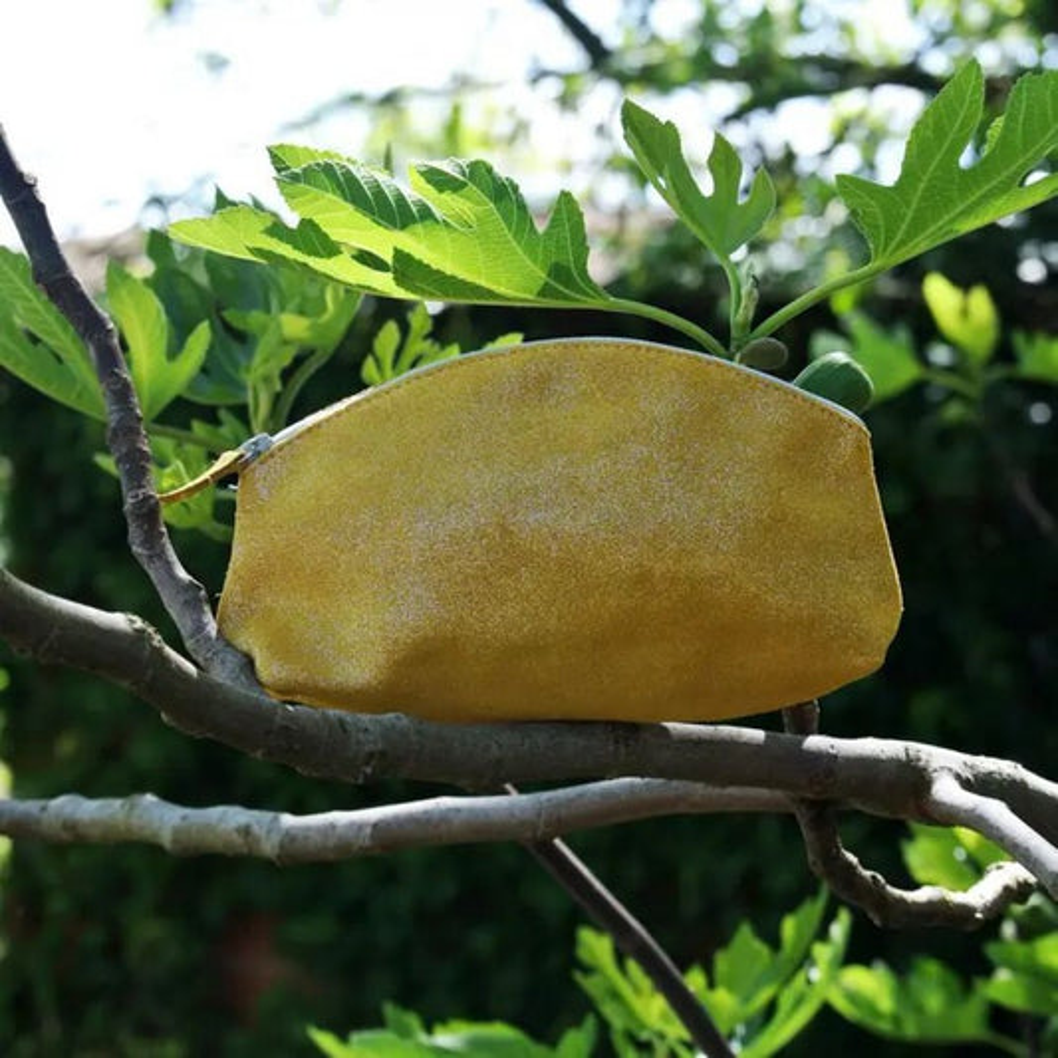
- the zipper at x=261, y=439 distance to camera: 731 millimetres
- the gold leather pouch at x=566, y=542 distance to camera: 709 millimetres
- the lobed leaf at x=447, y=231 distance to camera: 716 millimetres
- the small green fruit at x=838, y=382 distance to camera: 764 millimetres
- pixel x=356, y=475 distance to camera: 715 millimetres
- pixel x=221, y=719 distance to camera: 635 millimetres
